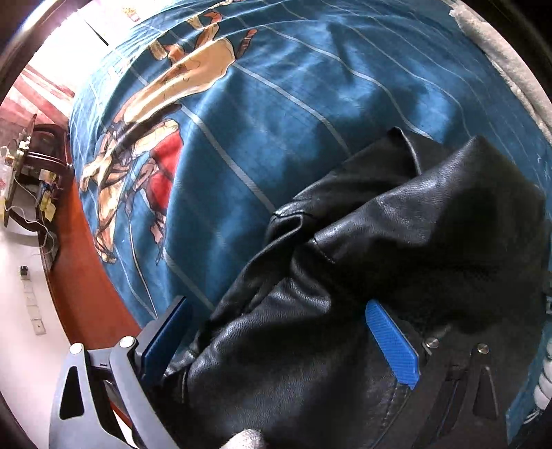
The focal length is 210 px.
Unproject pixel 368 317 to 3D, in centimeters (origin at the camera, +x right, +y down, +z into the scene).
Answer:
(5.1, 4.5, 10.1)

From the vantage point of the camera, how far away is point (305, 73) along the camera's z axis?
0.445 ft

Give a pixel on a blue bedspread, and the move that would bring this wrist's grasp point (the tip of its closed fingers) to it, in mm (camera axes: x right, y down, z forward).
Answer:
(311, 104), offset (26, -131, 2)

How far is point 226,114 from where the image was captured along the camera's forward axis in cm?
13.2

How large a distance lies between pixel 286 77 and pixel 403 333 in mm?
186

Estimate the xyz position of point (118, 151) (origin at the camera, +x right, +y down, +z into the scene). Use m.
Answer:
(-0.149, -0.079, 0.147)

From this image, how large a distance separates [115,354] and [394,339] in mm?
112

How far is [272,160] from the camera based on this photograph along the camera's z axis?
0.13 meters

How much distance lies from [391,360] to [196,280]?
0.12 metres

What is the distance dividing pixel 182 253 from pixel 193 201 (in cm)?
3.5

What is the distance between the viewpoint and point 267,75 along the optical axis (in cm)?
13.7

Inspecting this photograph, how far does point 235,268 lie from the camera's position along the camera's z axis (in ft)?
0.42

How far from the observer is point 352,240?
0.325ft

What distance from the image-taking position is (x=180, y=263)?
13.0cm

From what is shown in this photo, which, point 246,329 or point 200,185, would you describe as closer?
point 246,329

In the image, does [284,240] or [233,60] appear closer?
[284,240]

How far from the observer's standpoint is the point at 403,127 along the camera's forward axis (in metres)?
0.13

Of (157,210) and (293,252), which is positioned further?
(157,210)
